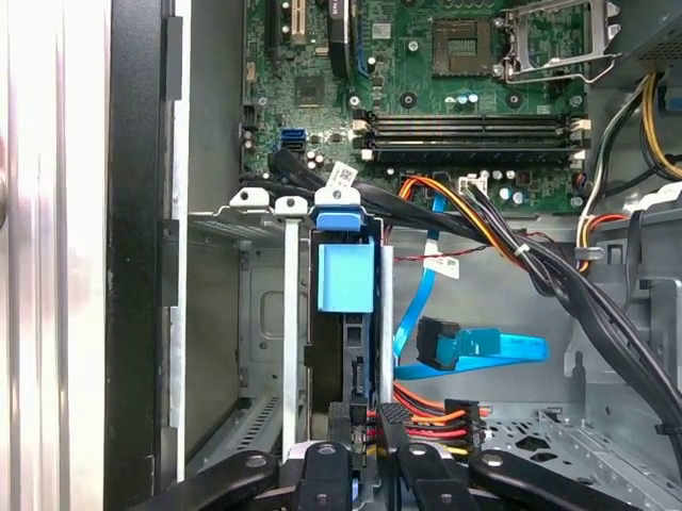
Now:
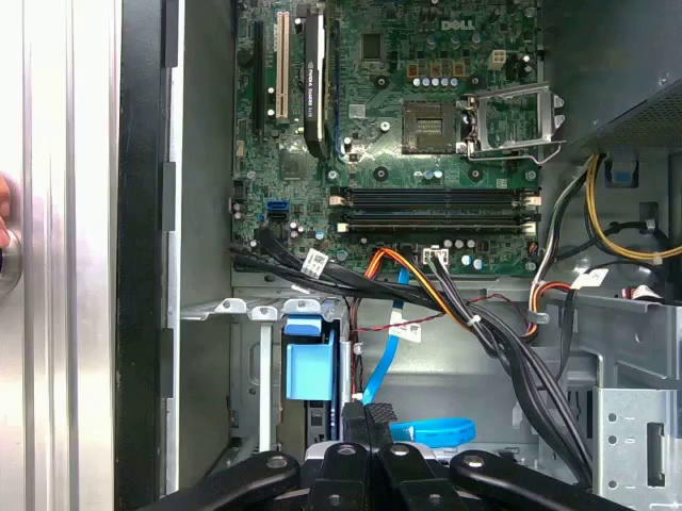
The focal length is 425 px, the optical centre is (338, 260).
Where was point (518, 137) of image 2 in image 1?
[562, 57]
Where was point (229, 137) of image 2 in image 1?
[239, 57]
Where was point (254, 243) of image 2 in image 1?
[267, 174]
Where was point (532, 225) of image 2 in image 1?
[581, 150]
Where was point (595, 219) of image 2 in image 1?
[654, 143]
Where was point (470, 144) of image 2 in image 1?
[508, 65]
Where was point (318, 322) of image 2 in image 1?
[357, 215]
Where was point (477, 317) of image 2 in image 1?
[526, 246]
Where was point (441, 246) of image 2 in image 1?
[478, 175]
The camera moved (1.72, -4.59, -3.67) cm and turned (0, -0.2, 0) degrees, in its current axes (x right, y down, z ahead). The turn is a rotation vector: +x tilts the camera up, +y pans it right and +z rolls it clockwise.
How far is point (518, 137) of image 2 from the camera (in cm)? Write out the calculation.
In image 1: (562, 57)
Lens distortion: small
Without the rotation = (562, 57) rotated by (0, 0.2, 0) degrees = (564, 57)
Disparity in y = 57 − 137 = -80 px
Pixels from centre = 57 − 260 = -203 px
Depth = (focal length × move down − pixels from centre × move ahead) / disparity = (425 × (-4.59) − (-203) × (-3.67)) / (-80) = (-1950.75 − 745.01) / (-80) = -2695.76 / (-80) = 33.7 cm
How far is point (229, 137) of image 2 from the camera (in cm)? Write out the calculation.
In image 1: (239, 57)
Lens distortion: small
Without the rotation = (239, 57) rotated by (0, 0.2, 0) degrees = (241, 57)
Disparity in y = 57 − 137 = -80 px
Pixels from centre = 57 − 260 = -203 px
Depth = (focal length × move down − pixels from centre × move ahead) / disparity = (425 × (-4.59) − (-203) × (-3.67)) / (-80) = (-1950.75 − 745.01) / (-80) = -2695.76 / (-80) = 33.7 cm
